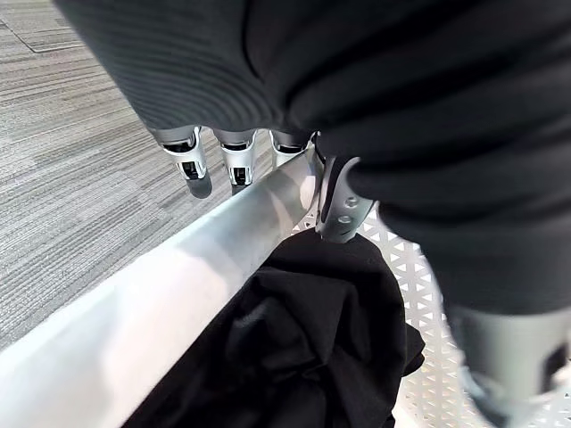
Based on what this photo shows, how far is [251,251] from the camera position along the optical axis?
8.6cm

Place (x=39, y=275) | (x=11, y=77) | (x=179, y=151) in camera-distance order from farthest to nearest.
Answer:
(x=11, y=77) > (x=39, y=275) > (x=179, y=151)

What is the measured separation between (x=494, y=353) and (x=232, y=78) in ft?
0.387

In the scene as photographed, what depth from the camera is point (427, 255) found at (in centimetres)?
6.6

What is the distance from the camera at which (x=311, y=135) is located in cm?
11.3

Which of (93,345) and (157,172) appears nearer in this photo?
(93,345)

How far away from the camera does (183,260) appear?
0.070 m

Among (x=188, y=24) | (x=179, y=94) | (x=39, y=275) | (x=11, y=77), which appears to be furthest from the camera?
(x=11, y=77)

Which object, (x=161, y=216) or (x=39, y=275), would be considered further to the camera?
(x=161, y=216)

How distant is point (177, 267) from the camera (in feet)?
0.224

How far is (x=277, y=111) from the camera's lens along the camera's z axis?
72 mm

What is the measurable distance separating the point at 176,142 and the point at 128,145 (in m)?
0.697

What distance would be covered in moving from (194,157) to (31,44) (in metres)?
0.885

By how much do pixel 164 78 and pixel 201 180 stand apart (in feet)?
0.303

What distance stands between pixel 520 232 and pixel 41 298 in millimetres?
642

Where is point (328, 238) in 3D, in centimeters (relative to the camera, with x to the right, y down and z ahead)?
(1.6, 0.7, 11.7)

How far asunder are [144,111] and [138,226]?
0.606 metres

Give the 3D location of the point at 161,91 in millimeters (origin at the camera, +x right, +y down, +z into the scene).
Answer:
(-36, -36, 74)

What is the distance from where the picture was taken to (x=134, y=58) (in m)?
0.060

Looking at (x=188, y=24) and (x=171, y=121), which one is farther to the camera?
(x=171, y=121)

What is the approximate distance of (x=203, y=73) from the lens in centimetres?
6.3

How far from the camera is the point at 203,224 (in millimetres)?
82

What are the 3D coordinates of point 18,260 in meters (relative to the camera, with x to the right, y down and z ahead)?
(-0.478, 0.064, 0.466)
